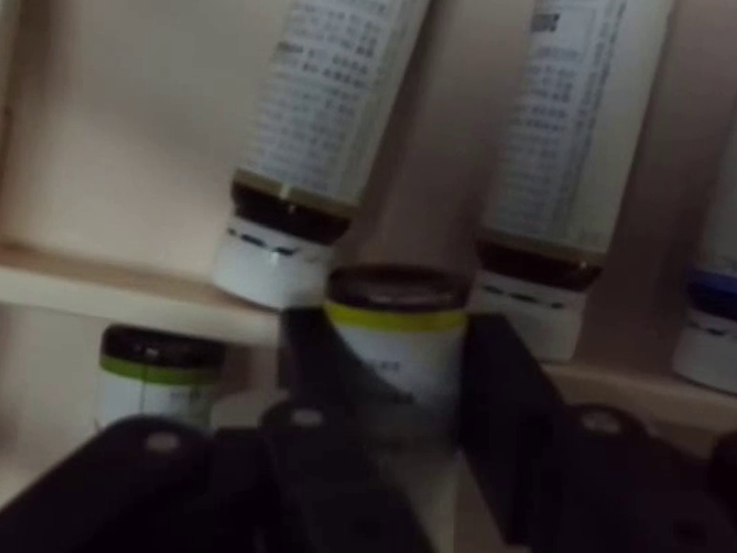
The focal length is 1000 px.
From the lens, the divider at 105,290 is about 16.8cm away.
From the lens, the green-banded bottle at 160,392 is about 17.4cm away.
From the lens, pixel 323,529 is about 9.8cm away.
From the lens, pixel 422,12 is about 18.2cm away.
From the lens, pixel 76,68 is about 18.1cm away.
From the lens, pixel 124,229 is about 18.8cm away.
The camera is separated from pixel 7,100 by 17.8cm.
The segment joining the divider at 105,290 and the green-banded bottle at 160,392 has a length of 2.1cm.
